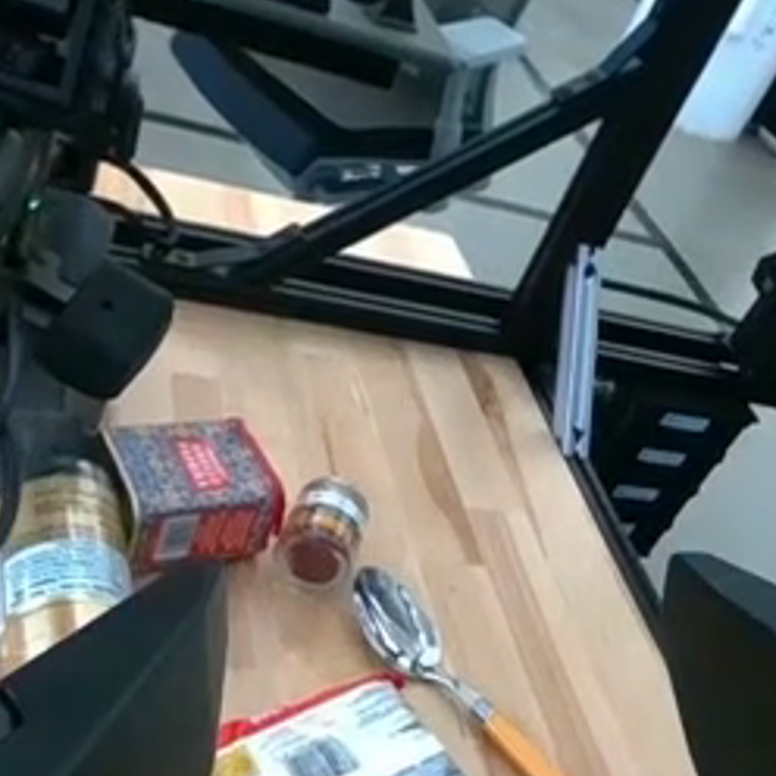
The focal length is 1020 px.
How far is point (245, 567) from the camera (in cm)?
52.8
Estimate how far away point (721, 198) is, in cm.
396.7
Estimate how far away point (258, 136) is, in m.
1.871
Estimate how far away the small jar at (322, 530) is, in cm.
52.4
